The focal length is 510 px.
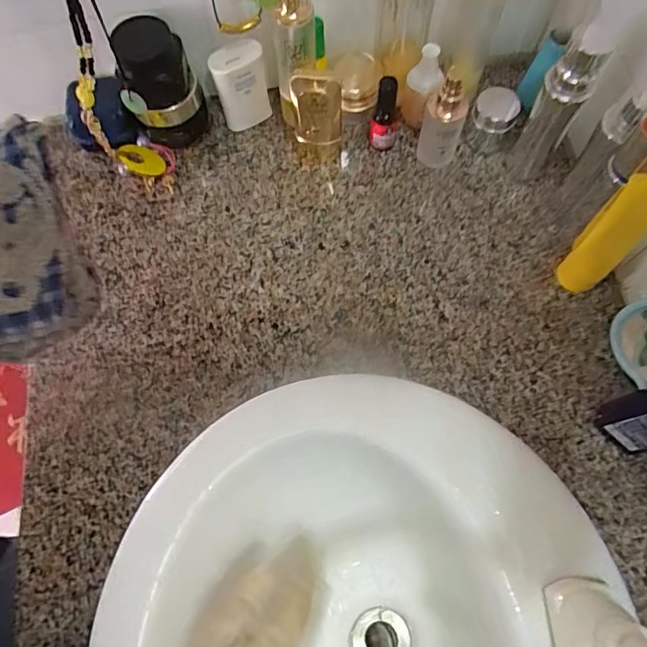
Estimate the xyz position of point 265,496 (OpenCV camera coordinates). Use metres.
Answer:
(-0.057, 0.168, 0.491)

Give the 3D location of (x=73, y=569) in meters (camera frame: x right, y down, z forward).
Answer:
(-0.217, 0.214, 0.439)

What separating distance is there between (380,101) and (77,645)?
1.872ft

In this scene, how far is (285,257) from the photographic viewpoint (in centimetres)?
53.9

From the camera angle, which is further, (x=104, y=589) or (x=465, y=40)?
(x=465, y=40)

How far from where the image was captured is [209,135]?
0.59 m

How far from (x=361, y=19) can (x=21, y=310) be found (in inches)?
17.27

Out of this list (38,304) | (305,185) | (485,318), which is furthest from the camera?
(305,185)

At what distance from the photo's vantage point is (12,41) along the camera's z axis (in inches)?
20.03

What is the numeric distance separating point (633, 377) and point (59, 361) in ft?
1.82

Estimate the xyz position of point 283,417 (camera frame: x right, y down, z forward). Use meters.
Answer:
(-0.037, 0.088, 0.472)

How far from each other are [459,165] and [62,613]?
1.919 feet

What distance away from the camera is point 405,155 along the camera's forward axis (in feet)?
1.91

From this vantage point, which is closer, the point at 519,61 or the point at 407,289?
the point at 407,289

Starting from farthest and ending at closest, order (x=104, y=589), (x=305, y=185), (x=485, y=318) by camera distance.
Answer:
1. (x=305, y=185)
2. (x=485, y=318)
3. (x=104, y=589)

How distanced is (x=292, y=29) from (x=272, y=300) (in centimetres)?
26.1

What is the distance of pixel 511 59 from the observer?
0.62 meters

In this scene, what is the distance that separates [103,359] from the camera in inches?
19.93

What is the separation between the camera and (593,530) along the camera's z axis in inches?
17.09

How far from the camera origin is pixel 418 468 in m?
0.46

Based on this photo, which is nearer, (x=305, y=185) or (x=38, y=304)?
(x=38, y=304)

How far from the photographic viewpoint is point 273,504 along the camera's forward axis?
50.0cm

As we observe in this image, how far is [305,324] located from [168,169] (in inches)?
9.69
